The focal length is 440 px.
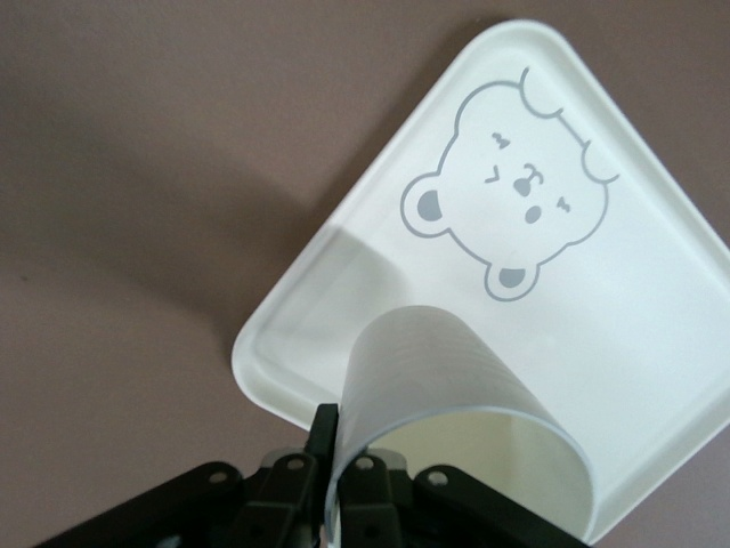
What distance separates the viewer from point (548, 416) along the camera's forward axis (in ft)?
0.388

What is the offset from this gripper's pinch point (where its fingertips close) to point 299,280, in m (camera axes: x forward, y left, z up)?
(0.050, 0.023, 0.062)

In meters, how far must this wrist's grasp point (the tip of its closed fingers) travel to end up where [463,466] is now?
0.050

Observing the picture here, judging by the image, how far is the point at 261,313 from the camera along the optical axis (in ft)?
0.699

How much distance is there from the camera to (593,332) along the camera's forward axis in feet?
0.860

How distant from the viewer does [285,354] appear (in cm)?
22.8

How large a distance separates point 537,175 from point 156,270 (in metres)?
0.189

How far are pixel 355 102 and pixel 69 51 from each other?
0.368 feet

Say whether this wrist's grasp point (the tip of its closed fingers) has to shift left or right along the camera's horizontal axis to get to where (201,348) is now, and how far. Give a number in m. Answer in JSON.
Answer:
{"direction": "left", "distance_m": 0.074}

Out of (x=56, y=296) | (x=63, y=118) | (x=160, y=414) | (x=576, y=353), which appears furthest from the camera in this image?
(x=576, y=353)

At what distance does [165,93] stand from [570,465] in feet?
0.657

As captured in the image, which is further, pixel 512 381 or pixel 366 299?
pixel 366 299

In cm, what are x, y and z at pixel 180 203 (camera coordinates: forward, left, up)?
(19.5, 8.3, 3.3)

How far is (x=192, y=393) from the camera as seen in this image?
0.230 m

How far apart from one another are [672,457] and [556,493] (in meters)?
0.238

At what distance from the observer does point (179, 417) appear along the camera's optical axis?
0.766 feet

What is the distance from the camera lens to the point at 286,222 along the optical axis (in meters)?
0.207

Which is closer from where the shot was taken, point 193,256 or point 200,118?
point 200,118

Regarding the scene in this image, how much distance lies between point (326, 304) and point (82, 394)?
130 mm

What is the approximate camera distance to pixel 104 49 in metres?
0.170

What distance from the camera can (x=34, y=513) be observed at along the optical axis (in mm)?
238

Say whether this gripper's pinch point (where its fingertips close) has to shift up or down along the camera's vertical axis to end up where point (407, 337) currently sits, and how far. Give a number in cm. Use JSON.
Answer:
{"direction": "up", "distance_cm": 4.0}

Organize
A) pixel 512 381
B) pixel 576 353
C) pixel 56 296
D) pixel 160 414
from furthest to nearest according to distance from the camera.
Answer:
pixel 576 353 → pixel 160 414 → pixel 56 296 → pixel 512 381

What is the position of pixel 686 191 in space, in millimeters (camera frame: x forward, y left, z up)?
(243, -176, 49)

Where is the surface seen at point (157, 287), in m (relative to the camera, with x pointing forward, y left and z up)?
(0.207, 0.099, -0.004)

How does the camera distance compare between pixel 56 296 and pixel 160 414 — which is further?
pixel 160 414

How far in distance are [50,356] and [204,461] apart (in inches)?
3.79
